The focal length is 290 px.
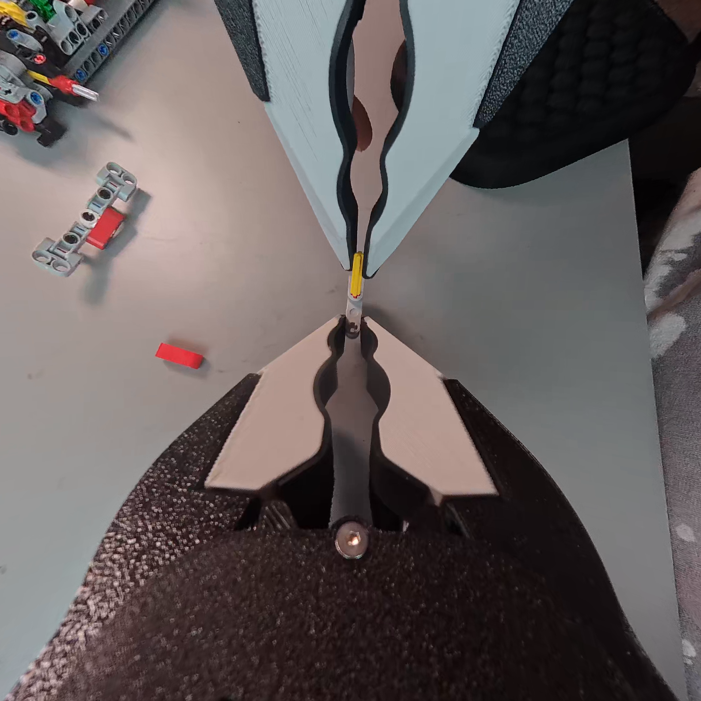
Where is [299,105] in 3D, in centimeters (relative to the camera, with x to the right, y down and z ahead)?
(-1.5, -7.0, 8.5)

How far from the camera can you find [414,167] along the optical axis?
3.55 inches

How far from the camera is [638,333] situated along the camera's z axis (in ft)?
0.539

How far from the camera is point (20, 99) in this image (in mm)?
169

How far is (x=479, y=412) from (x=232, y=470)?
0.218ft

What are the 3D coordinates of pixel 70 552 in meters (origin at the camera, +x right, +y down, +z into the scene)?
(-0.134, 0.096, 0.140)

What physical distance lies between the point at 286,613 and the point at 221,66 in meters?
0.292

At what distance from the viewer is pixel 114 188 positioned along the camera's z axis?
168mm

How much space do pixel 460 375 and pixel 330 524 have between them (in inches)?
3.97

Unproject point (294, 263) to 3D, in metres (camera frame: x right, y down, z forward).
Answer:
(-0.033, -0.051, 0.172)

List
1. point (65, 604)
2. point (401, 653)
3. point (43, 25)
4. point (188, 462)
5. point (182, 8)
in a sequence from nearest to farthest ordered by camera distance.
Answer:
1. point (401, 653)
2. point (188, 462)
3. point (65, 604)
4. point (43, 25)
5. point (182, 8)

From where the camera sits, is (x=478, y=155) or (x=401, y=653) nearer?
(x=401, y=653)

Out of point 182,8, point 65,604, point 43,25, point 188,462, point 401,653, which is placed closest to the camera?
point 401,653

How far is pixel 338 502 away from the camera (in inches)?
5.76

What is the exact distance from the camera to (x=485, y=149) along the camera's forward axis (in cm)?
16.7

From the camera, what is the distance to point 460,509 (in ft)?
0.198

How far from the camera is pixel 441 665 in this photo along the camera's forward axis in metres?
0.039

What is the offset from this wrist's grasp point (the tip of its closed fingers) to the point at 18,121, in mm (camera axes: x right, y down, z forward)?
(-193, -119, 19)

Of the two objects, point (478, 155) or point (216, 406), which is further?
point (478, 155)

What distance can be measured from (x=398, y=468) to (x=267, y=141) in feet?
0.695

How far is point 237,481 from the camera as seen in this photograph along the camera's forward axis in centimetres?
6.5

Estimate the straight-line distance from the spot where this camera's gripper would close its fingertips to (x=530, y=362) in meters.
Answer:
0.101

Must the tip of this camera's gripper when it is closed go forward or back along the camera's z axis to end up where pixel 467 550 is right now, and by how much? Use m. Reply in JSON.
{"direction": "back", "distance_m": 0.102}

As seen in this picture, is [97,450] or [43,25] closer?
[97,450]

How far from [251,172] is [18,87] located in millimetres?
133

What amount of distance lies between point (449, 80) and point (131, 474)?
202mm

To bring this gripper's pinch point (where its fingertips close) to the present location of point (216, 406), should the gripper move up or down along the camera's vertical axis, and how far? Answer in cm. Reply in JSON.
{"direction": "down", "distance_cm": 3.1}
